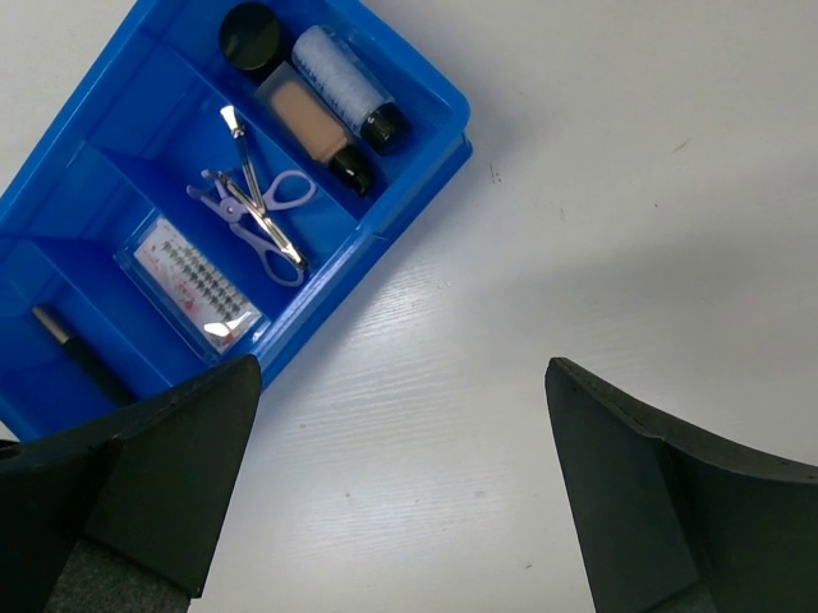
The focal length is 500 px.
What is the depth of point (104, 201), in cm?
37.0
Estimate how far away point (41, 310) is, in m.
0.395
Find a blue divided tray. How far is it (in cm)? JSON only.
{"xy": [134, 137], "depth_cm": 34.8}
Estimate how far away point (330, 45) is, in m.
0.320
